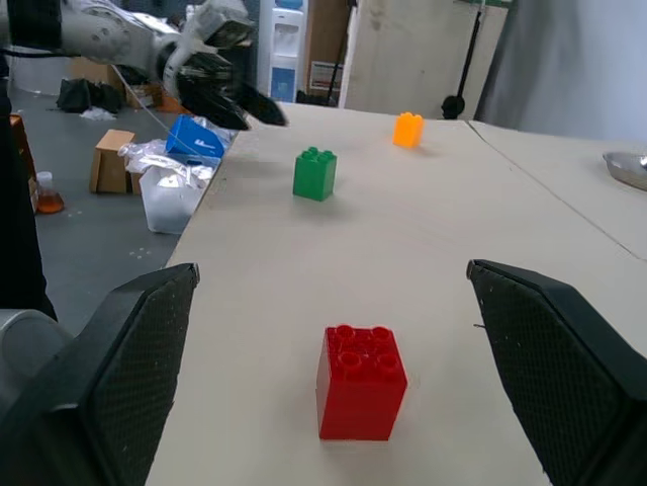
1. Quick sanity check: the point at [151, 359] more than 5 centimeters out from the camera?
Yes
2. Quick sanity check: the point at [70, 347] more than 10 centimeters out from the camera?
No
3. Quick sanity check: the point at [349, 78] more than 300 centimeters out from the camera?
No
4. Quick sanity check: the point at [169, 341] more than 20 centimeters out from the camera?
No
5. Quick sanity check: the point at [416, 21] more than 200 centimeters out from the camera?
No
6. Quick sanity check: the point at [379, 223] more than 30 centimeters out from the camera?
Yes
